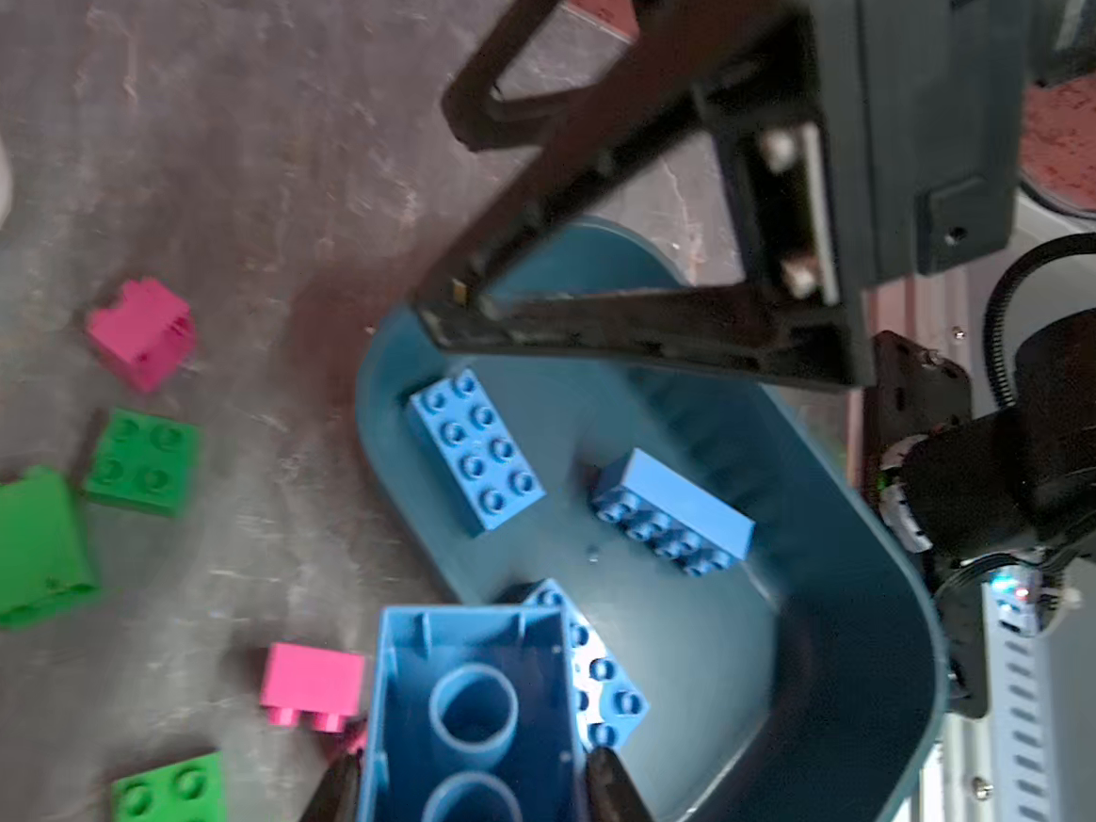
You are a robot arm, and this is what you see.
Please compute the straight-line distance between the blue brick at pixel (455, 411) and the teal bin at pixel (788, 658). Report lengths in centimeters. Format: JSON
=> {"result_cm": 19.5}
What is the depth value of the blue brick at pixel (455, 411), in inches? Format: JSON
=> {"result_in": 11.0}
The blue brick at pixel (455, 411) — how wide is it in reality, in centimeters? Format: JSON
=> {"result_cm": 3.2}
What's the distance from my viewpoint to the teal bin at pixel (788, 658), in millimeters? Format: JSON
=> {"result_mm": 304}
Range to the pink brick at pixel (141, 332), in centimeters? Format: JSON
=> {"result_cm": 24.4}
